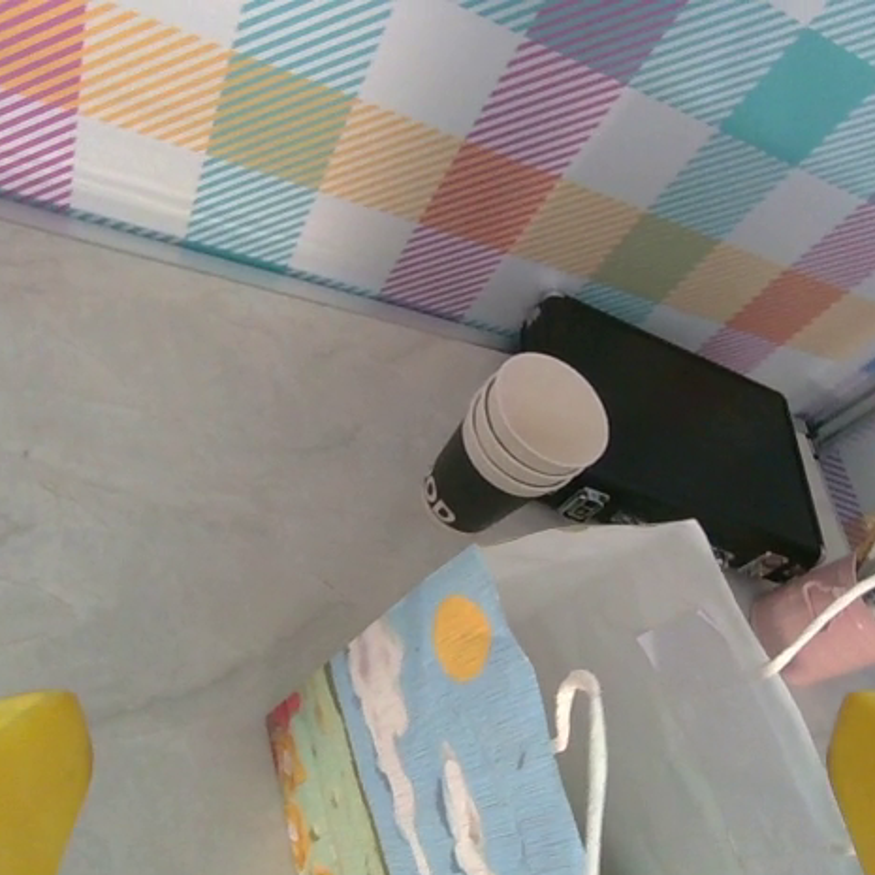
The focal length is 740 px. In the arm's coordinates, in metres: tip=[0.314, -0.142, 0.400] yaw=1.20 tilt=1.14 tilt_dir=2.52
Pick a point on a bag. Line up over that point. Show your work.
Bag: at (484, 753)
Where the gripper would land: below the image
Offset right in the image ≈ 0.085 m
Offset up in the image ≈ 0.037 m
Image right, in the arm's axes = (cos(yaw), sin(yaw)) = (cos(1.20), sin(1.20)) = (0.362, 0.932)
Image up, in the arm's axes = (-sin(yaw), cos(yaw)) = (-0.932, 0.362)
Move = offset right × image right + offset up × image up = 0.085 × (0.362, 0.932) + 0.037 × (-0.932, 0.362) = (-0.004, 0.093) m
New position = tip + move = (0.314, -0.142) + (-0.004, 0.093) = (0.310, -0.049) m
Distance to move = √((-0.004)² + 0.093²) = 0.093 m
Lined up before moving (within 0.02 m)? 0.093 ≥ 0.02, so no
